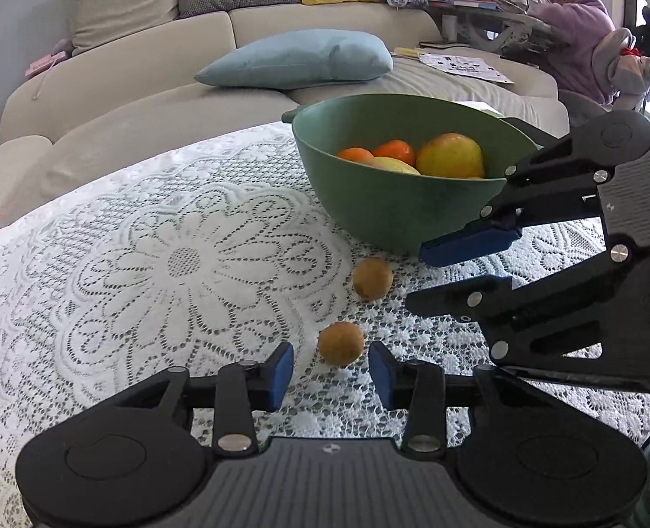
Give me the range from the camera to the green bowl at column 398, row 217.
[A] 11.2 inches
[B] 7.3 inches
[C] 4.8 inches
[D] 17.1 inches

[B] 7.3 inches

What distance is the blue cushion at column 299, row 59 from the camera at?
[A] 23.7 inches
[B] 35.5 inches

[A] 23.7 inches

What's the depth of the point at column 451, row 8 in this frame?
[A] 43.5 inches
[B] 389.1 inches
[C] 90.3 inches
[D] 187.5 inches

[A] 43.5 inches

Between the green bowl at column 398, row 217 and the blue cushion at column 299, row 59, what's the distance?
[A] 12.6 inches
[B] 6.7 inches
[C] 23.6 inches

[C] 23.6 inches

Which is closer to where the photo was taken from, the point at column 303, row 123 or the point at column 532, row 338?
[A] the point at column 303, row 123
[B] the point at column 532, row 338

[B] the point at column 532, row 338

